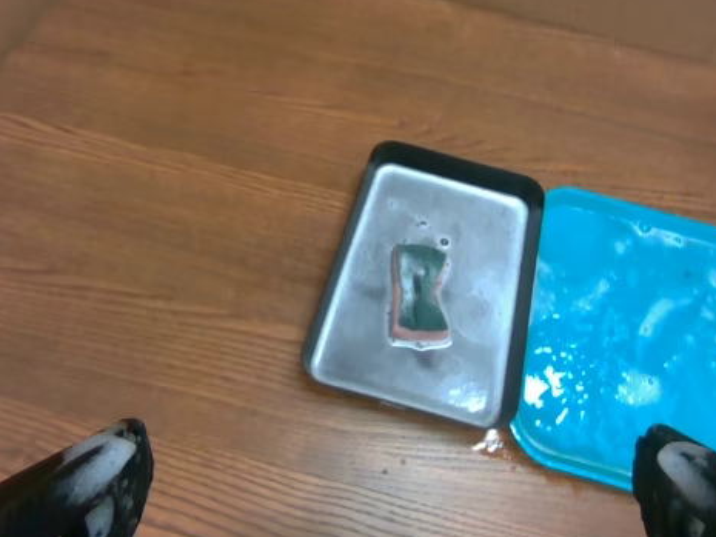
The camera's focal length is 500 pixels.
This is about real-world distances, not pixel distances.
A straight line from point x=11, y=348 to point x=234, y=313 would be 190 millimeters long.
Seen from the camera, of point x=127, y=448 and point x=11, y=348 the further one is point x=11, y=348.
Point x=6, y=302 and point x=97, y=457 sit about 479 millimeters from each other.
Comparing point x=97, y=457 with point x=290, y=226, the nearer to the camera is point x=97, y=457.
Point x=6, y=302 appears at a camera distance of 473 millimeters.
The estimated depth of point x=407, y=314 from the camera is 469 millimeters.
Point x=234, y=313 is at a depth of 477 millimeters.
